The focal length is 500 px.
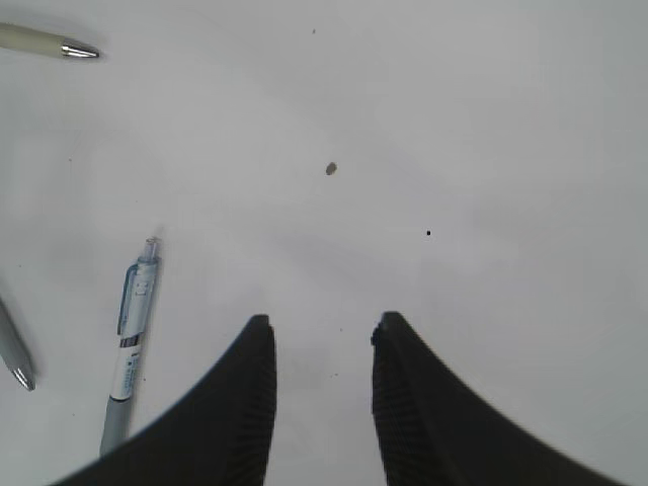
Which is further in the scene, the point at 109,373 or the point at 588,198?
the point at 109,373

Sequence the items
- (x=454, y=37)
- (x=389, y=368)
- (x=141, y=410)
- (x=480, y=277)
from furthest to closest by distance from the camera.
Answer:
1. (x=141, y=410)
2. (x=480, y=277)
3. (x=454, y=37)
4. (x=389, y=368)

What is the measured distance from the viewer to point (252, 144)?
26.7cm

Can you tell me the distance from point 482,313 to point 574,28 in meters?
0.154

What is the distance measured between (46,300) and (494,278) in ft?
0.832

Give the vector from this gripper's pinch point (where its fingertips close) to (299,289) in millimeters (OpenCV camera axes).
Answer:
(-14, 12, 159)

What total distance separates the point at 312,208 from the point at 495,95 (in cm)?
11.1

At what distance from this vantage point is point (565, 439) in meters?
0.289

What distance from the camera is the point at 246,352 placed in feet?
0.314

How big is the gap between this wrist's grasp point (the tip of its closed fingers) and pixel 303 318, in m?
0.165

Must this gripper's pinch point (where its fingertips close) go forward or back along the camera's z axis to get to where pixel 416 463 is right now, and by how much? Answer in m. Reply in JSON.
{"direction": "back", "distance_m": 0.045}

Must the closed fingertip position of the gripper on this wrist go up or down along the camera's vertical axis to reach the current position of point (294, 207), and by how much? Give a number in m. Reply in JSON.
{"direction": "up", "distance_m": 0.034}

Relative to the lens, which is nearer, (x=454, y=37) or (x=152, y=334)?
(x=454, y=37)

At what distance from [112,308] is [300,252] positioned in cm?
11.3

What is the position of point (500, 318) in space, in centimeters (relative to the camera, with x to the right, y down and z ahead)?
(9.7, 5.3, 27.8)

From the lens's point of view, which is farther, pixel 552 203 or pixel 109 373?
pixel 109 373

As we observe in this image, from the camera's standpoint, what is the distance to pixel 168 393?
0.295 metres

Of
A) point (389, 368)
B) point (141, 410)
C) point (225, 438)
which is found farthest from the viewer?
point (141, 410)

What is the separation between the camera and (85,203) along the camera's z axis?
0.906ft

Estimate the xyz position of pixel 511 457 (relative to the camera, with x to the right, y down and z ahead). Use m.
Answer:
(0.024, 0.030, 0.064)

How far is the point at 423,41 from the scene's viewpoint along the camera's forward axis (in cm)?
25.3

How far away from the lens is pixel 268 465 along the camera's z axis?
301 millimetres

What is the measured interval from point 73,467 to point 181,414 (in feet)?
0.958

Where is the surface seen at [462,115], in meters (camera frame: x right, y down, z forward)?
(0.071, -0.056, 0.259)

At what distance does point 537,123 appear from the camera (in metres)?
0.258

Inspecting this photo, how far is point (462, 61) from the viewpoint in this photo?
25.4 centimetres

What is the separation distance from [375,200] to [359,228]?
0.056 feet
